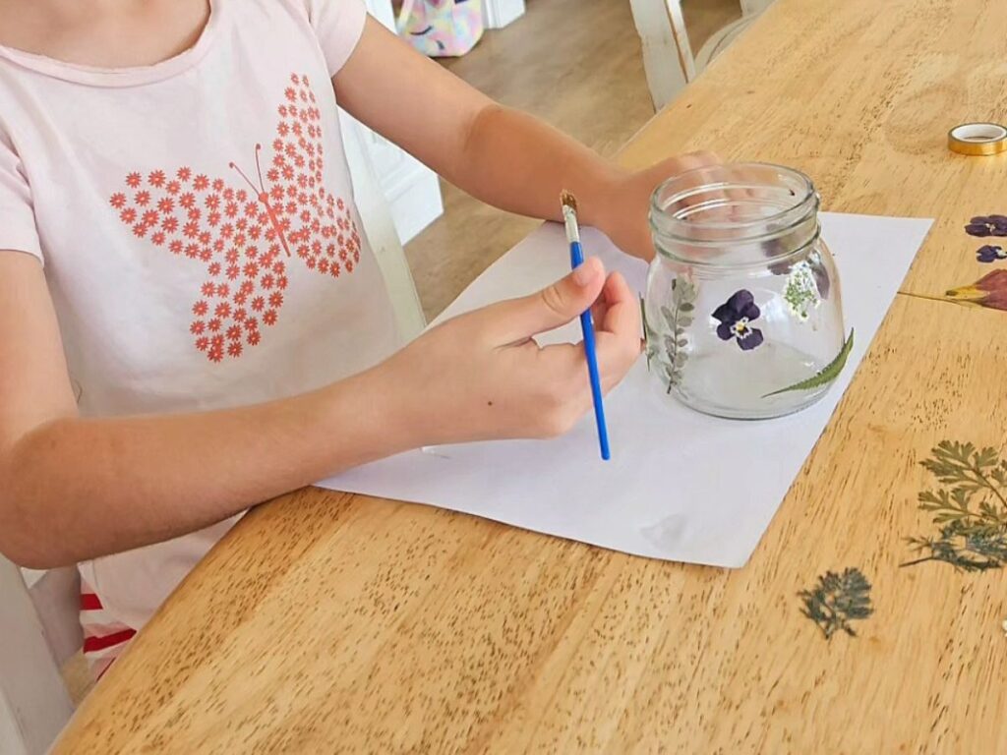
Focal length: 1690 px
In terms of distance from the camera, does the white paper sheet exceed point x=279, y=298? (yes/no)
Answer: No.
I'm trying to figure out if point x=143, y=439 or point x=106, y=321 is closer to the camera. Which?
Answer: Point x=143, y=439.
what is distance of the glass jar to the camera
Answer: 29 inches.
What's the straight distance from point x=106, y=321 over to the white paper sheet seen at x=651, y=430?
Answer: 13 inches.
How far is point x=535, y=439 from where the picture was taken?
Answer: 29 inches.
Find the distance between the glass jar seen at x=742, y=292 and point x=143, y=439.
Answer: 11 inches.
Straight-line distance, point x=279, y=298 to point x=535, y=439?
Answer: 10 inches.
